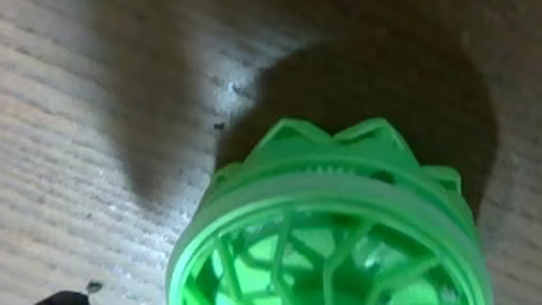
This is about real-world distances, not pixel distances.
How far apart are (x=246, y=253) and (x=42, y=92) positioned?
0.158 feet

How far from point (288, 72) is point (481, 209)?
0.044 meters

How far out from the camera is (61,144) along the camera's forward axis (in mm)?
113

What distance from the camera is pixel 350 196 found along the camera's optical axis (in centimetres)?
7.9

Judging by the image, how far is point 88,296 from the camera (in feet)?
0.436

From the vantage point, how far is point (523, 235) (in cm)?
10.6

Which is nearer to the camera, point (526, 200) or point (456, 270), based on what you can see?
point (456, 270)

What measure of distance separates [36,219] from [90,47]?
0.041 meters

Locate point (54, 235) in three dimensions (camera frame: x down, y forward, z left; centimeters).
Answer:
(1.6, 12.5, 4.2)

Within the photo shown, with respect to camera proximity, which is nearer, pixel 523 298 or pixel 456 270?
pixel 456 270

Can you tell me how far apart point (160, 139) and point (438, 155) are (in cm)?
5.0

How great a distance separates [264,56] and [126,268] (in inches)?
2.25

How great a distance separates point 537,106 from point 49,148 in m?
0.087

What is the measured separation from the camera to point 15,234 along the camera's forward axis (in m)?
0.127

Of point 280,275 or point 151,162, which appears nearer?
point 280,275

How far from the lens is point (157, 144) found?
109 mm

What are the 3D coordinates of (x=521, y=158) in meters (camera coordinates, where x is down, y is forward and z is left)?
(0.001, 0.098, -0.044)

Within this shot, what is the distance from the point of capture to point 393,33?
0.297ft

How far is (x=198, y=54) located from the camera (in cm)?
9.9

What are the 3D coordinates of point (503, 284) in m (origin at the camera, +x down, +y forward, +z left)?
(0.027, 0.113, -0.047)

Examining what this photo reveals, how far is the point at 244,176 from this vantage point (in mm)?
89
